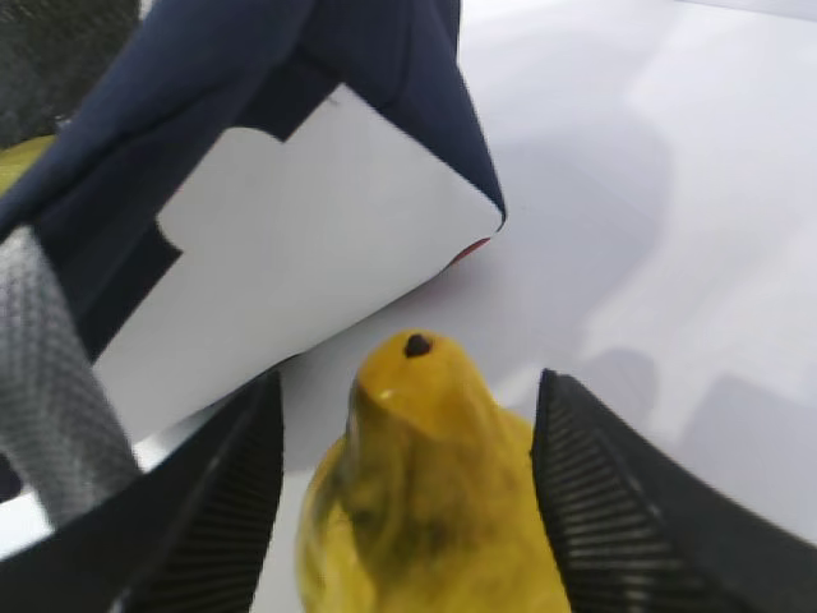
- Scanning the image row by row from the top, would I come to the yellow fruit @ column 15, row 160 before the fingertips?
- Yes
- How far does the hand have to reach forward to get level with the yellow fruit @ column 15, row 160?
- 0.137 metres
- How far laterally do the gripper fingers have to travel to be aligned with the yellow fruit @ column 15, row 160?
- Left: 0.142 metres
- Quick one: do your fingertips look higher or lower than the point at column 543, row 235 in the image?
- Lower
